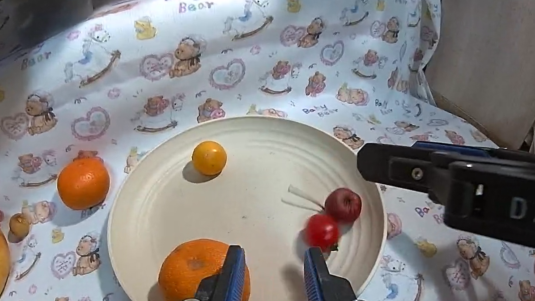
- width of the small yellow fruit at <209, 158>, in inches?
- It measures about 1.1 inches.
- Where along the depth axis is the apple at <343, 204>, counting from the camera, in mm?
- Close to 182 millimeters.
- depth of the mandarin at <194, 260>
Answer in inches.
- Maybe 5.2 inches.
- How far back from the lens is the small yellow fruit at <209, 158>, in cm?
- The depth is 21.4 centimeters.
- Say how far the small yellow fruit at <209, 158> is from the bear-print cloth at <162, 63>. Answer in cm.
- About 8.7 centimeters, straight-line.
